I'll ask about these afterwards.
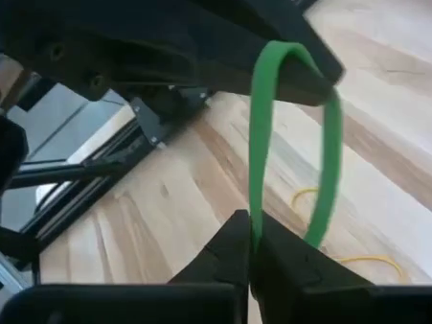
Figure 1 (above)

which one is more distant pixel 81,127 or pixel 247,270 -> pixel 81,127
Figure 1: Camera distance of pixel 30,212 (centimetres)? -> about 62.8 centimetres
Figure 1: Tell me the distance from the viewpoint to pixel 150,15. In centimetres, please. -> about 7.5 centimetres
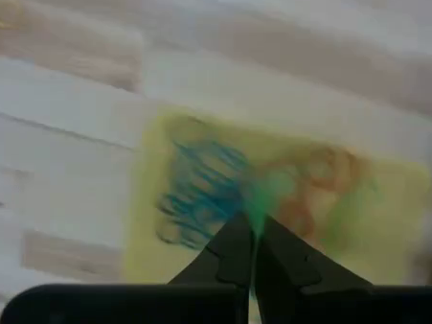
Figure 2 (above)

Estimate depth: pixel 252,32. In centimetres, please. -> about 23.5 centimetres
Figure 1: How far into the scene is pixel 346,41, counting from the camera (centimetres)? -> about 43.1 centimetres
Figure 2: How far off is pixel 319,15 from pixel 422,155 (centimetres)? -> about 14.3 centimetres
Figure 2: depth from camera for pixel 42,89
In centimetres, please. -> about 24.6 centimetres
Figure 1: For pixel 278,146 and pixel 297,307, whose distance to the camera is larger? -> pixel 278,146
